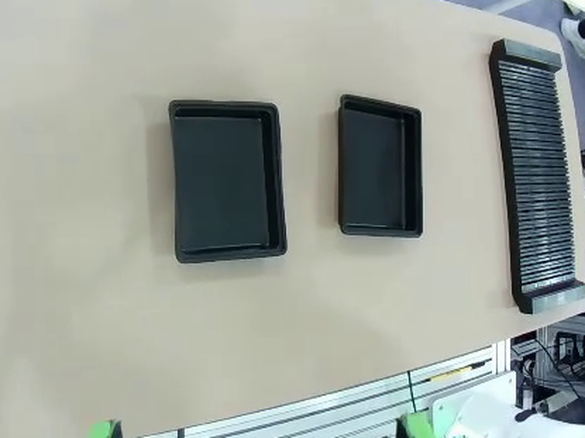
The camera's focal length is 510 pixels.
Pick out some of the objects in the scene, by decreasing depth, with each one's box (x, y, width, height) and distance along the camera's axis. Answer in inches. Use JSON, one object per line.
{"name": "black plastic tray", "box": [338, 94, 85, 143], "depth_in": 27.6}
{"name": "black plastic tray", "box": [169, 100, 117, 163], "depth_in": 24.5}

